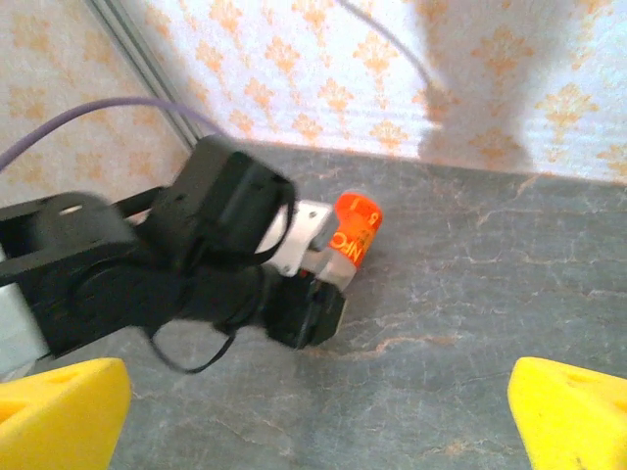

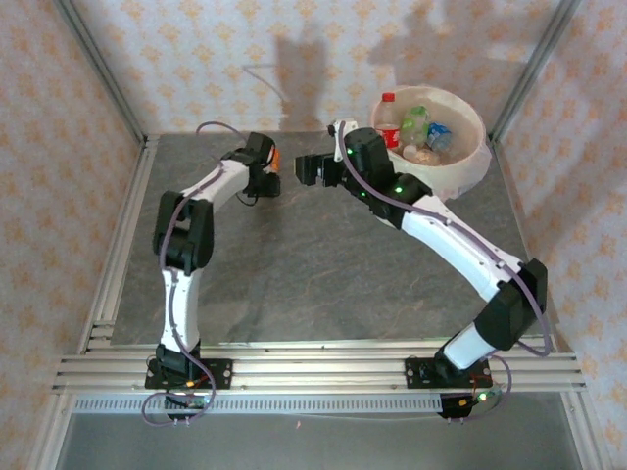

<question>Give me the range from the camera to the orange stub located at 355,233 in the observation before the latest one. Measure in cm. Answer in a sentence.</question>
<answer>The camera is 40.3 cm from the orange stub located at 355,233 in the observation before the latest one.</answer>
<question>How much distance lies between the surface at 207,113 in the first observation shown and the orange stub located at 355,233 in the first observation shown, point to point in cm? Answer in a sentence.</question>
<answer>That's roughly 46.2 cm.</answer>
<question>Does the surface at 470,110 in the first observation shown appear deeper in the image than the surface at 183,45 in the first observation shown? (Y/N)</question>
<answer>N.</answer>
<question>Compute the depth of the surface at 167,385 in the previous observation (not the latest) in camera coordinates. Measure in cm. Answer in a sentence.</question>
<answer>The surface at 167,385 in the previous observation (not the latest) sits about 45.2 cm away.</answer>
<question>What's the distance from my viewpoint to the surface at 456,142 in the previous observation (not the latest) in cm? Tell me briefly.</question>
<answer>51.4 cm.</answer>
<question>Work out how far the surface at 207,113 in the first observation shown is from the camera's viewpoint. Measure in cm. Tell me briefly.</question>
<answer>Depth: 72.1 cm.</answer>
